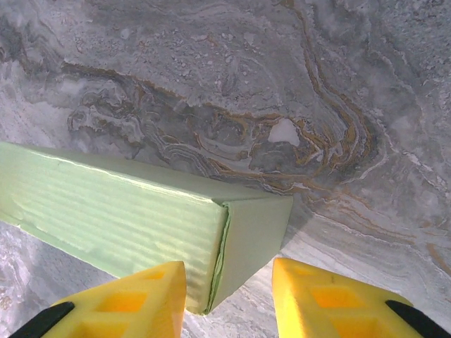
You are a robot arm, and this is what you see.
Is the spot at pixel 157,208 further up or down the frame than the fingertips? up
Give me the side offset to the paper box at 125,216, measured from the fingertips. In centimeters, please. 4.3 centimeters left
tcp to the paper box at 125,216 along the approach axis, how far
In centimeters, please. 2.5 centimeters
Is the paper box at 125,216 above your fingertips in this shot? yes
